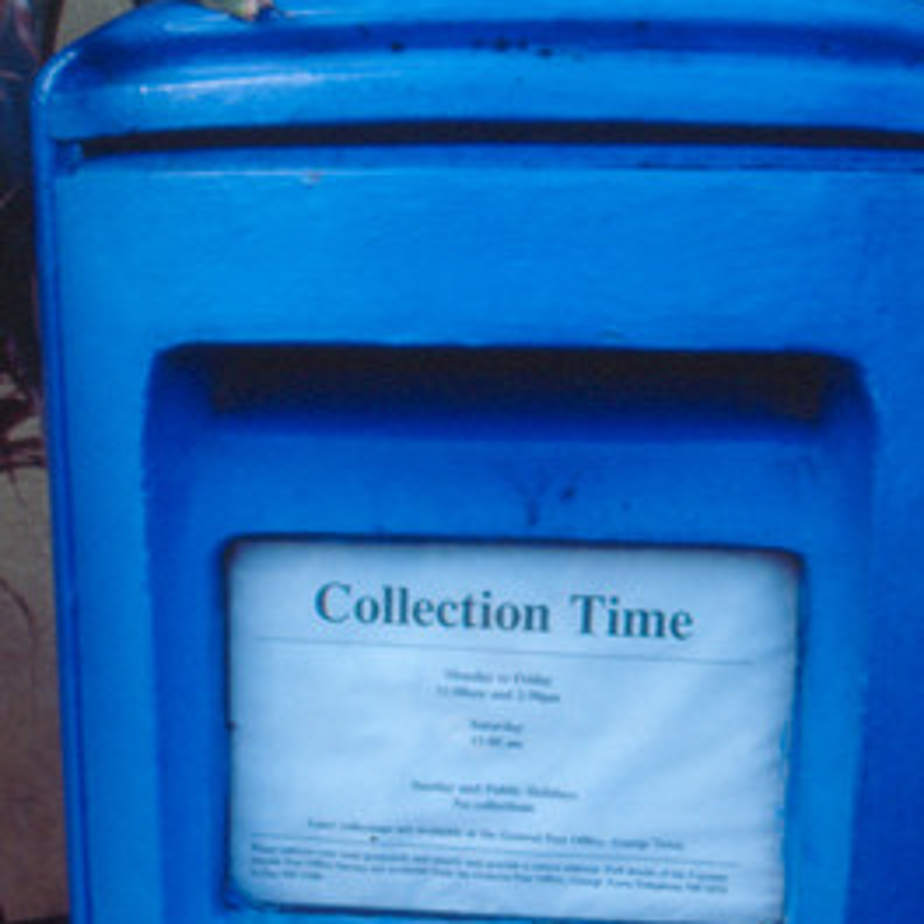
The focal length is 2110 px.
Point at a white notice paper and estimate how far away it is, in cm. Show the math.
Position in the image: (509, 729)
Opposite edges: (229, 708), (789, 736)
Apparent size = √((789 - 229)² + (736 - 708)²) = 561 px
True size ≈ 23.9 cm
Depth = focal length · true size / apparent size = 2110 · 23.9 / 561 = 89.9 cm
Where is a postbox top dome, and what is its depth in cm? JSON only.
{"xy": [544, 50], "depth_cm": 81.3}
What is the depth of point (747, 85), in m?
0.813
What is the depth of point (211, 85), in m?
0.835
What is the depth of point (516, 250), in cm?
82.2
